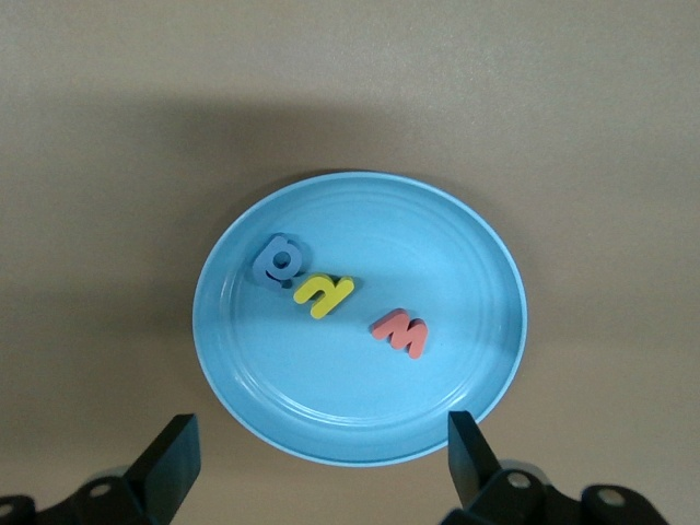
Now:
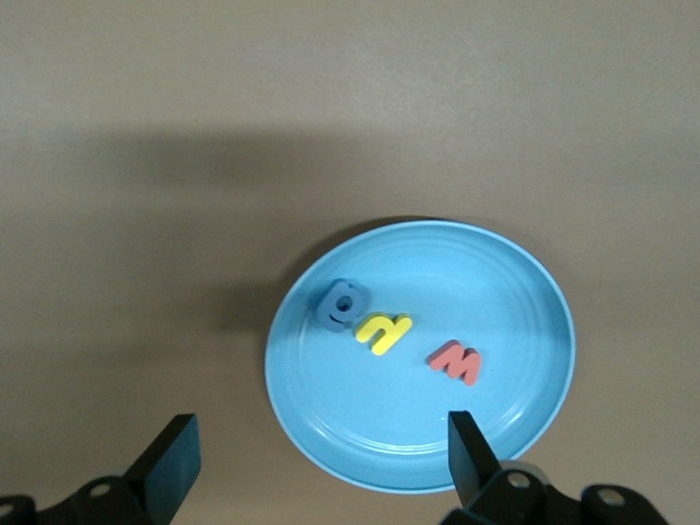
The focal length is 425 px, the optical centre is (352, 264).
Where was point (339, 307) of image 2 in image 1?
[276, 264]
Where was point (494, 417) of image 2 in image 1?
[441, 393]
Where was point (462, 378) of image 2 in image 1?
[406, 350]
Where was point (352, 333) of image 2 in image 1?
[290, 292]
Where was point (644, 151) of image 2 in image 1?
[625, 114]
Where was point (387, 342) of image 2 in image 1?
[327, 306]
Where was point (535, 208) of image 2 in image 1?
[498, 170]
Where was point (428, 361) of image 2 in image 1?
[370, 329]
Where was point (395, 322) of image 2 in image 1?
[336, 284]
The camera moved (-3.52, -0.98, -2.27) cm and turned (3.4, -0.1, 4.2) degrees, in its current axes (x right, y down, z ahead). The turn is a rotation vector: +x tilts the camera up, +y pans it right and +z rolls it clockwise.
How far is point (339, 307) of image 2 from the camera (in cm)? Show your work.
In image 1: (276, 264)
Lens distortion: small
Corrected for the turn = (276, 264) rotated by (-3.4, 0.1, -4.2) degrees = (278, 295)
Shift in x = 278 - 339 = -61 px
Pixels from centre = 278 - 352 = -74 px
Depth = (focal length × move right - pixels from centre × move ahead) / shift = (425 × (-3.52) - (-74) × (-2.27)) / (-61) = (-1496 - 167.98) / (-61) = -1663.98 / (-61) = 27.3 cm
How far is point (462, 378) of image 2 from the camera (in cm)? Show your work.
In image 1: (406, 350)
Lens distortion: small
Corrected for the turn = (406, 350) rotated by (-3.4, 0.1, -4.2) degrees = (415, 372)
Shift in x = 415 - 462 = -47 px
Pixels from centre = 415 - 352 = 63 px
Depth = (focal length × move right - pixels from centre × move ahead) / shift = (425 × (-3.52) - 63 × (-2.27)) / (-47) = (-1496 - (-143.01)) / (-47) = -1352.99 / (-47) = 28.8 cm
